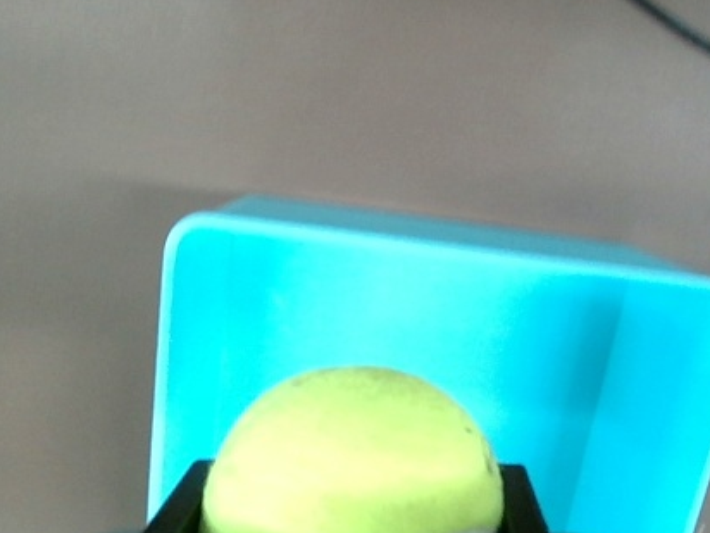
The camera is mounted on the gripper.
Question: Has the surface at x=643, y=202 got more than 510 millimeters of space between it and the camera?
Answer: No

Question: Guess how far the surface at x=435, y=228 is from the lens.
Answer: Depth: 322 millimeters.

Question: How far away from the viewer does the surface at x=588, y=30 sit?
Answer: Roughly 331 millimeters.

Question: i need the depth for the surface at x=374, y=97
Answer: It's roughly 337 millimeters from the lens.

Question: Estimate depth: the surface at x=169, y=16.
Answer: Approximately 325 millimeters.

